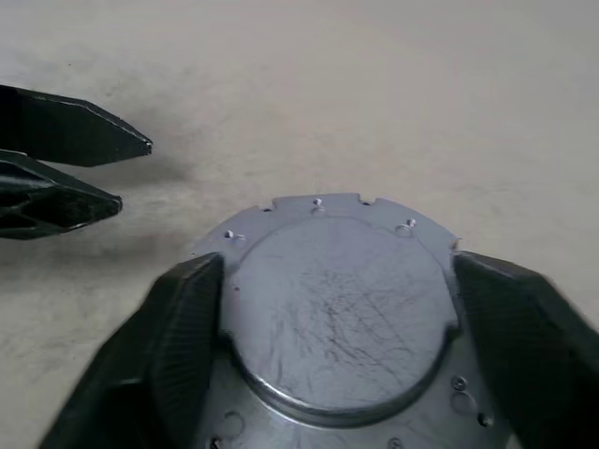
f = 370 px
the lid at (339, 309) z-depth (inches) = 3.5
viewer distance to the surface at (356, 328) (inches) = 3.3
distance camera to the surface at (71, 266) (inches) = 5.4
